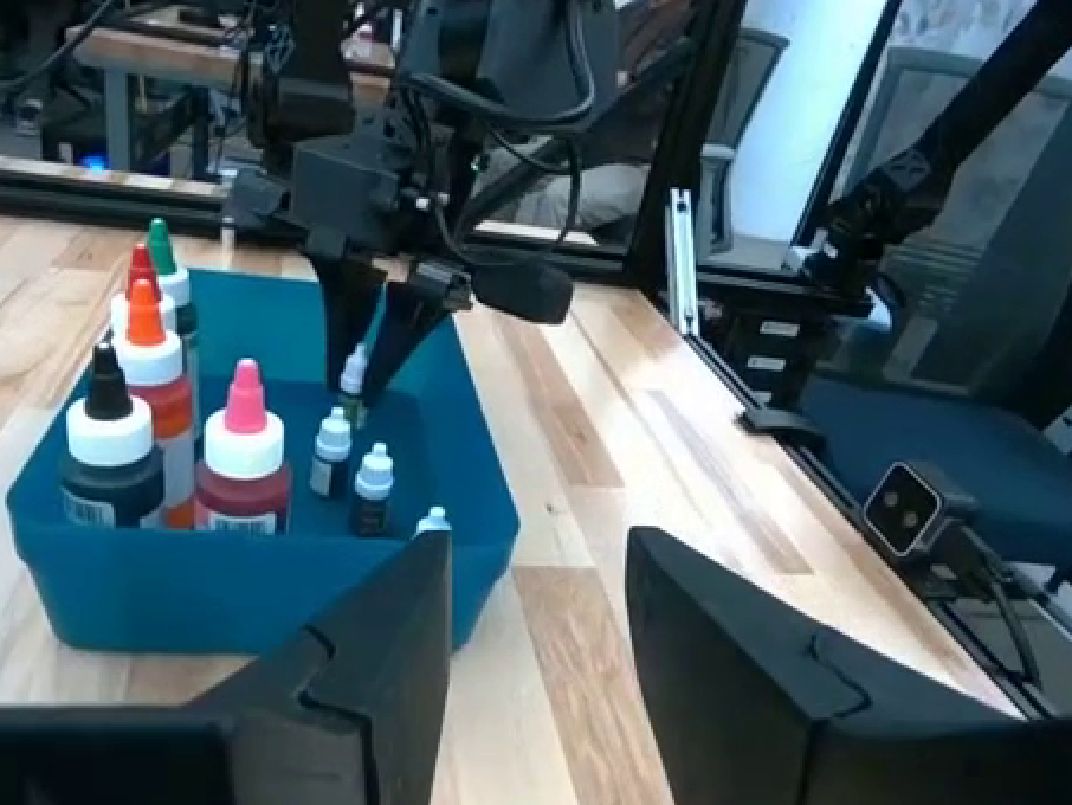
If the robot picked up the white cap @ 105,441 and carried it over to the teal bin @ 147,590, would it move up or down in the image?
down
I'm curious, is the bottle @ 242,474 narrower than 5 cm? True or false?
true
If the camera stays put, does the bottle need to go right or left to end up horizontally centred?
right
